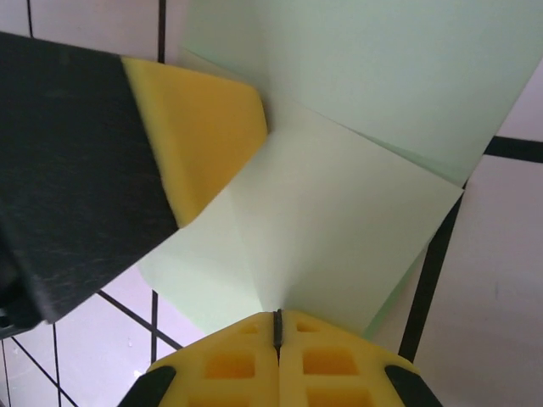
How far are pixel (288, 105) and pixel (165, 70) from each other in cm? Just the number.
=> 3.8
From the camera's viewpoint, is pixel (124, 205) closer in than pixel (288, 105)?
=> Yes
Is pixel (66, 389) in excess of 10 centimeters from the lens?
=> Yes
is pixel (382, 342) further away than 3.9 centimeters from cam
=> Yes
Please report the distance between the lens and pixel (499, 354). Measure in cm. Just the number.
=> 7.4
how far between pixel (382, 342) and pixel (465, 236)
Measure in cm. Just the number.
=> 3.6
